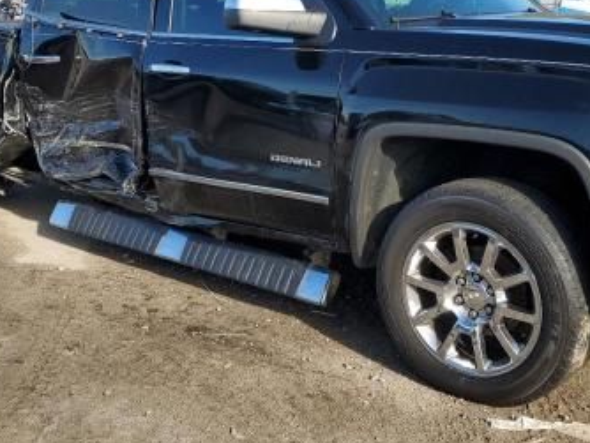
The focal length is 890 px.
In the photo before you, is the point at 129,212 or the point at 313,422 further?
the point at 129,212

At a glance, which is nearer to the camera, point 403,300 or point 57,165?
point 403,300

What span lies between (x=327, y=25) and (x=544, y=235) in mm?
1322

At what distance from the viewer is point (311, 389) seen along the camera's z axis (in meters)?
3.85

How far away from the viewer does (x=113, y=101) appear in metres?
4.81

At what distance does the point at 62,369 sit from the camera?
13.4 ft

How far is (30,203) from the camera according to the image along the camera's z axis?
7.28 metres

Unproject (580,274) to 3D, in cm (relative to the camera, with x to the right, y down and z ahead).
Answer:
(106, 20, 328)

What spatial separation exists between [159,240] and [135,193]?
301 millimetres

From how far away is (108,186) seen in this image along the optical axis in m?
5.03

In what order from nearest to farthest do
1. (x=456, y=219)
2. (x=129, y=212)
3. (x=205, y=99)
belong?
1. (x=456, y=219)
2. (x=205, y=99)
3. (x=129, y=212)

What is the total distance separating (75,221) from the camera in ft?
17.3

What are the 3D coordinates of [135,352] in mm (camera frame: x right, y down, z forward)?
(-746, 609, 4271)

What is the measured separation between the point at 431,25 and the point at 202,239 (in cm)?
166

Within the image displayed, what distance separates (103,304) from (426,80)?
2346 mm

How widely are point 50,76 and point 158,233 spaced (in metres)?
1.20

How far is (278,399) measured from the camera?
3768 millimetres

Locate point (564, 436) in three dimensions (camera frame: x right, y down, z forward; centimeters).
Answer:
(103, 82, 341)

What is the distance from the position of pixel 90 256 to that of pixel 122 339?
59.3 inches

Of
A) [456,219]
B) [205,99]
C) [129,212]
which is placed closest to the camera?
[456,219]

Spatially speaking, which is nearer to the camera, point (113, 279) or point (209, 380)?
point (209, 380)

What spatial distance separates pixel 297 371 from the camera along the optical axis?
4.03m

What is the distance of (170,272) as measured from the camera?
544 cm
